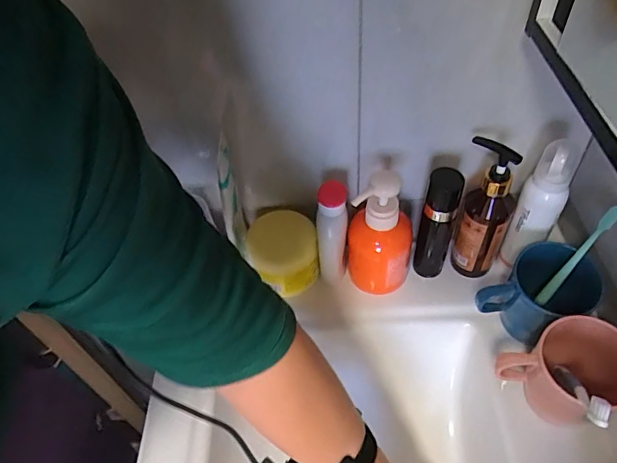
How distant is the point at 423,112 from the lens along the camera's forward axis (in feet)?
1.581

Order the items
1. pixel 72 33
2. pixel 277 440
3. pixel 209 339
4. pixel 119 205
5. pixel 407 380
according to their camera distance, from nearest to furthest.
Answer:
1. pixel 72 33
2. pixel 119 205
3. pixel 209 339
4. pixel 277 440
5. pixel 407 380

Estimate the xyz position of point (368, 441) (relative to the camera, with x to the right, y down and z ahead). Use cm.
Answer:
(5.3, 18.4, 41.4)

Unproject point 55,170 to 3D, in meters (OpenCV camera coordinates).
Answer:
(-0.092, -0.022, 0.179)

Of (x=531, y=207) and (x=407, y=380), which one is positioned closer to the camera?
(x=531, y=207)

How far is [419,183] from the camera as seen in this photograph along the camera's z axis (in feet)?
1.773

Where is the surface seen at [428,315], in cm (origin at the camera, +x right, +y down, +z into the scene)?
(14.1, 9.8, 55.0)

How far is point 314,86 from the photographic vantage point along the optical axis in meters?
0.462

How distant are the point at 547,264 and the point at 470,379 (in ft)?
0.497

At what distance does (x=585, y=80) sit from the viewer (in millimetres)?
298

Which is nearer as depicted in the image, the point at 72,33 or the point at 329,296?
the point at 72,33

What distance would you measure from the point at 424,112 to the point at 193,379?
0.333m

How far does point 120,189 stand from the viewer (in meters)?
0.212

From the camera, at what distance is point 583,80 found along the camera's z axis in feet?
0.992

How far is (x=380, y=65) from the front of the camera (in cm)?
47.6

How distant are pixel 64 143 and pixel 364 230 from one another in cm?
37.4

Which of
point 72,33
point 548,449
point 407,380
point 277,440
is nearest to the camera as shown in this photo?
point 72,33

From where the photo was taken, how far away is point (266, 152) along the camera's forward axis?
0.524 metres

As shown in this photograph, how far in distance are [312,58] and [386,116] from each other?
0.108 meters

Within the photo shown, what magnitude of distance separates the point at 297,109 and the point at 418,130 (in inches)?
5.07

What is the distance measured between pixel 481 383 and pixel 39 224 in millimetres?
472

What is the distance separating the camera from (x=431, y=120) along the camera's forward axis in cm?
48.4
